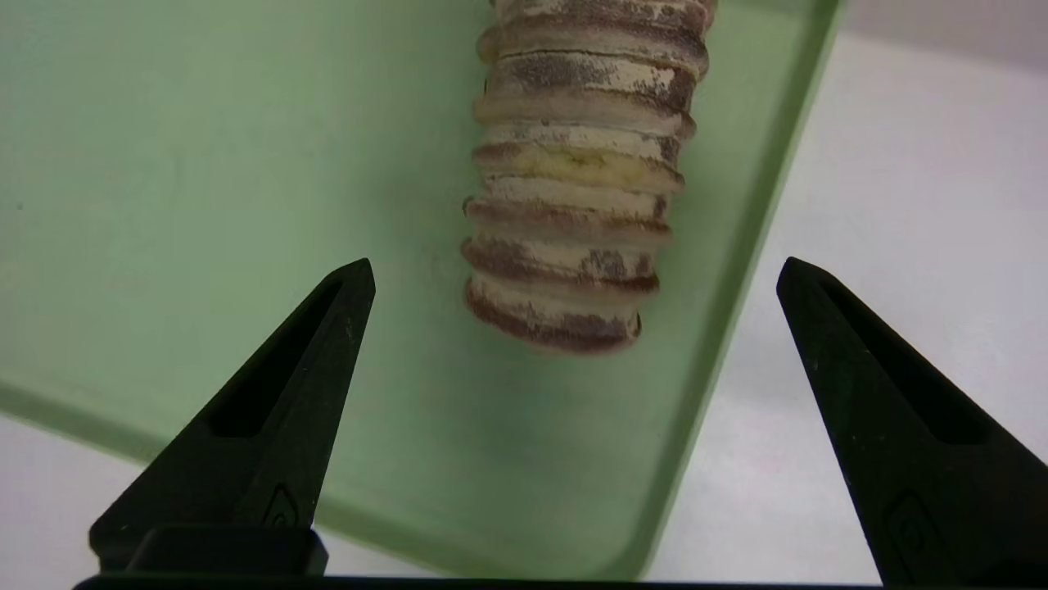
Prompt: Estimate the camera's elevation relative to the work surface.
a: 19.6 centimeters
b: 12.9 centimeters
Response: a

